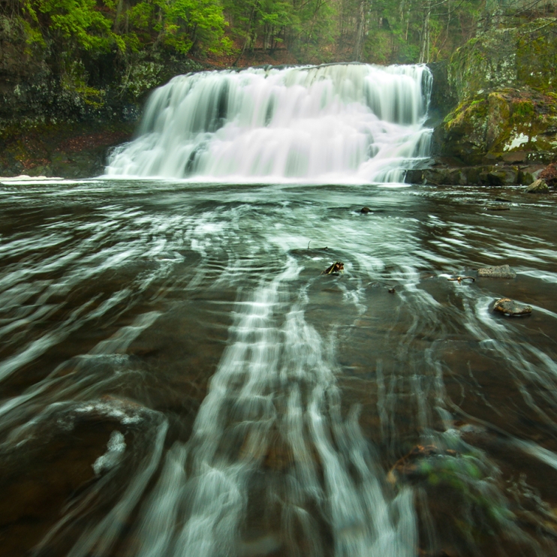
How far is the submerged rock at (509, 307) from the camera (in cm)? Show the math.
Edge pixels: (493, 302), (530, 314)
Real size: about 27.2 cm
Apparent size = sqrt((530 - 493)^2 + (314 - 302)^2) = 39 px
Focal length: about 460 px
Depth = focal length * real size / apparent size = 460 * 27.2 / 39 = 320.8 cm
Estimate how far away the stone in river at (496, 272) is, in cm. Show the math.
Edge pixels: (477, 272), (515, 272)
Real size: about 35.6 cm
Apparent size = 515 - 477 = 38 px
Depth = focal length * real size / apparent size = 460 * 35.6 / 38 = 430.9 cm
